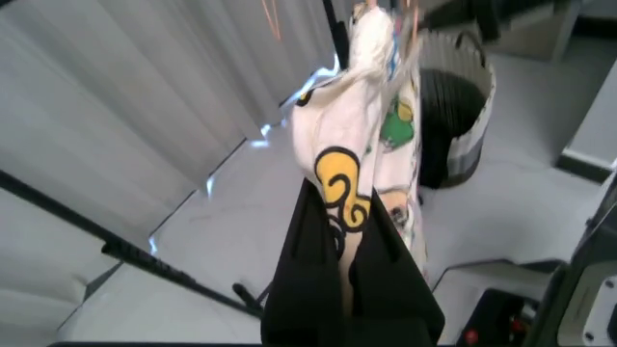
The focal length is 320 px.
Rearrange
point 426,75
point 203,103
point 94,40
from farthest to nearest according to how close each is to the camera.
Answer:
point 203,103 > point 426,75 > point 94,40

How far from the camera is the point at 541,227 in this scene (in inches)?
42.03

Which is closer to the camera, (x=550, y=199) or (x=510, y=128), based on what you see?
(x=550, y=199)

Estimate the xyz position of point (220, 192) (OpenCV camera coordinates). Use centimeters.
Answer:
(-43.6, 8.5, 159.1)

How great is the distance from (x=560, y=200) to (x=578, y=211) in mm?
60

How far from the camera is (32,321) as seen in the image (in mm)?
1309

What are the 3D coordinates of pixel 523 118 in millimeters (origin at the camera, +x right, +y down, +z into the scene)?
(929, -247, 1330)

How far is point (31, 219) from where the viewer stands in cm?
116.5

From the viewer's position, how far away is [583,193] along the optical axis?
1085mm

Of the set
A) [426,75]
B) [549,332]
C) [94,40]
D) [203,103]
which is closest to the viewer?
[549,332]

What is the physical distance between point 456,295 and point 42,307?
1.616 m

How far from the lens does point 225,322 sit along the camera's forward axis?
3.978 feet

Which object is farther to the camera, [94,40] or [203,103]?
[203,103]

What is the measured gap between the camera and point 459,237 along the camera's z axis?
114.0 cm

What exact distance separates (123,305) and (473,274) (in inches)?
55.36

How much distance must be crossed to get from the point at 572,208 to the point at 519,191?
0.162m

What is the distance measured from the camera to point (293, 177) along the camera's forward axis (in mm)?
1511

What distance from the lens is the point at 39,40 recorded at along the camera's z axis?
940 mm

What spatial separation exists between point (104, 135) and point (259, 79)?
0.723m

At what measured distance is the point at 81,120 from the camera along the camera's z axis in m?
1.140

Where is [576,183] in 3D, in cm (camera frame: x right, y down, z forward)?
(96.8, 2.8, 110.8)

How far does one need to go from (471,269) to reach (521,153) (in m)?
0.674

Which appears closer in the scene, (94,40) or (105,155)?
(94,40)
